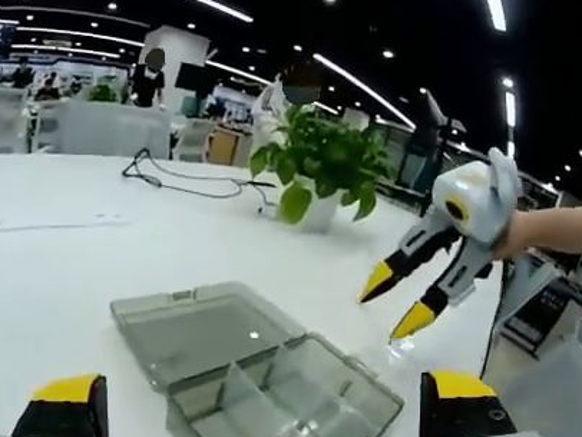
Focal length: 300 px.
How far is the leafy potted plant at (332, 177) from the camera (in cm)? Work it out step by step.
Actual span: about 29.1 cm
Endpoints: (256, 151), (374, 192)
Apparent span = sqrt((374 - 256)^2 + (192 - 151)^2) = 125 px
Distance from the camera = focal length * actual span / apparent span = 300 * 29.1 / 125 = 69.8 cm
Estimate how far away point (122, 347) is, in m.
0.250
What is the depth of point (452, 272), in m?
0.248
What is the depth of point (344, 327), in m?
0.390
